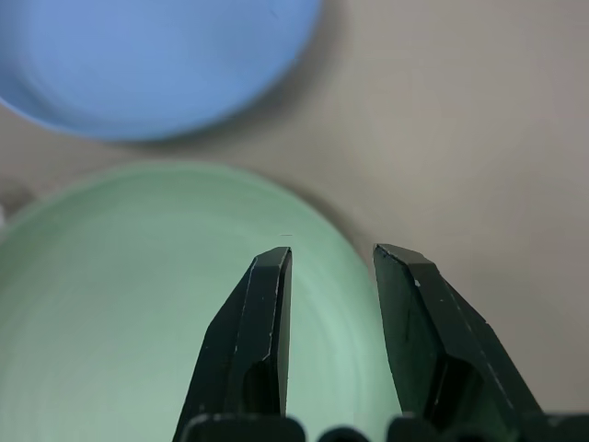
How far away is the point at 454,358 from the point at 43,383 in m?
0.169

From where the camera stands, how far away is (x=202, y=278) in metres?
0.164

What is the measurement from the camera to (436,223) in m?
0.173

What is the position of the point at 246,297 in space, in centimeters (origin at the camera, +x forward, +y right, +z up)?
(7.2, -0.9, -1.5)

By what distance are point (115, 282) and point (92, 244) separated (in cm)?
2.1

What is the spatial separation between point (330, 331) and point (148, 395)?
8.3 centimetres

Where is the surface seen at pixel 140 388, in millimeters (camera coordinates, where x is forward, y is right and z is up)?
(154, -64, -71)

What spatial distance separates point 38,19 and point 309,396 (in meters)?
0.238

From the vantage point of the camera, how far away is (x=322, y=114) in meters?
0.185

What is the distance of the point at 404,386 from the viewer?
7.6 cm

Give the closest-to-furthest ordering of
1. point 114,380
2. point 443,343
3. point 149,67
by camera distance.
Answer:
point 443,343 → point 114,380 → point 149,67

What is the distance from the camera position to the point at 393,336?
0.084m

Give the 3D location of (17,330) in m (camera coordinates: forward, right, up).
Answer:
(0.158, -0.120, -0.048)

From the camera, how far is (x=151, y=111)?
18.1 cm

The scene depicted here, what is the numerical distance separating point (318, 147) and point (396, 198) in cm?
4.5

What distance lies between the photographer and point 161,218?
0.168 m

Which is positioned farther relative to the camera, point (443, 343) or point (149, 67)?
point (149, 67)

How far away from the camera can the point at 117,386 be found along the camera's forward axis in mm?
154

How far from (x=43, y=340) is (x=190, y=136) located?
4.47 inches

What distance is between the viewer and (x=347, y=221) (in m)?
0.170

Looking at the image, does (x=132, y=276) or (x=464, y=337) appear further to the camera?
(x=132, y=276)

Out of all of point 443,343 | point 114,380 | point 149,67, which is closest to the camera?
point 443,343

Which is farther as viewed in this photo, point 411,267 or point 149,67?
point 149,67
